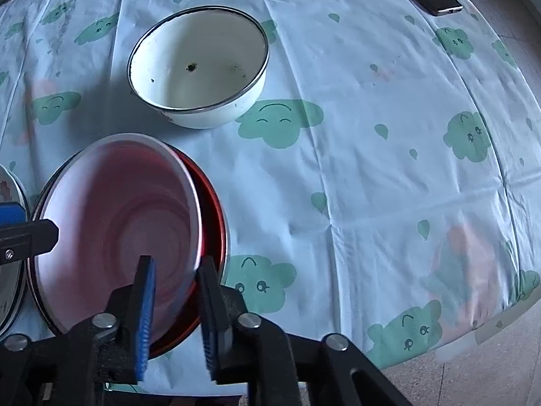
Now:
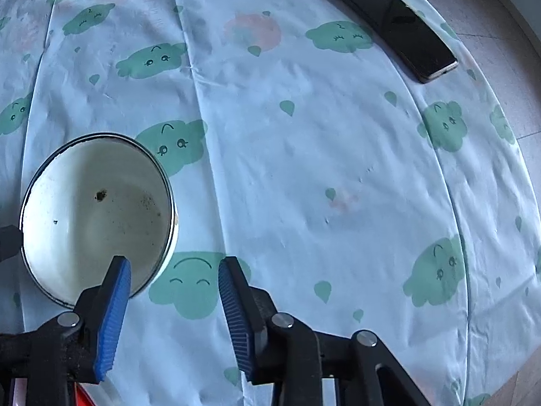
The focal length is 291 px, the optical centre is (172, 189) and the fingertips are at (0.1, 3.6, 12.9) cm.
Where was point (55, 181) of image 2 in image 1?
[158, 45]
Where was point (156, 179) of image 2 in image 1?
[249, 35]
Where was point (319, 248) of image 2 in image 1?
[372, 101]
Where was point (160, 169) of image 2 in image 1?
[255, 22]
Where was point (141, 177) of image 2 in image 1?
[232, 43]
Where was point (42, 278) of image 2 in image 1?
[150, 101]
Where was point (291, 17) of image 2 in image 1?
out of view
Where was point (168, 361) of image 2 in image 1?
[258, 192]
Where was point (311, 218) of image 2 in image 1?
[362, 81]
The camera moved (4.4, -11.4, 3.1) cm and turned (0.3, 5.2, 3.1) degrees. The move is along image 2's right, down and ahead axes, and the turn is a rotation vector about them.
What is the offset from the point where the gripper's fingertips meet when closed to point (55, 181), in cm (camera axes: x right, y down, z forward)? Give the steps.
Same point in image 1: (158, 45)
Lens distortion: too large to triangulate
Depth ≈ 19.2 cm
Right of the camera ≈ -8.1 cm
Down from the camera ≈ -0.5 cm
Offset = (right, down, depth) − fingertips = (-8.1, -0.5, 19.2) − (0.1, 3.6, 12.9) = (-8.2, -4.1, 6.3) cm
Between the fingers? no
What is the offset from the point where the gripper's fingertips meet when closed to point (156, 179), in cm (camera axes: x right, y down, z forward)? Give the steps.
Same point in image 1: (249, 35)
Lens distortion: too large to triangulate
Depth ≈ 16.8 cm
Right of the camera = (x − centre x) × depth ÷ focal length = (156 − 172) × 16.8 ÷ 291 = -0.9 cm
Down from the camera = (y − centre y) × depth ÷ focal length = (179 − 189) × 16.8 ÷ 291 = -0.6 cm
Offset = (right, down, depth) − fingertips = (-0.9, -0.6, 16.8) − (0.1, 3.6, 12.9) = (-1.0, -4.2, 3.9) cm
Between the fingers? no
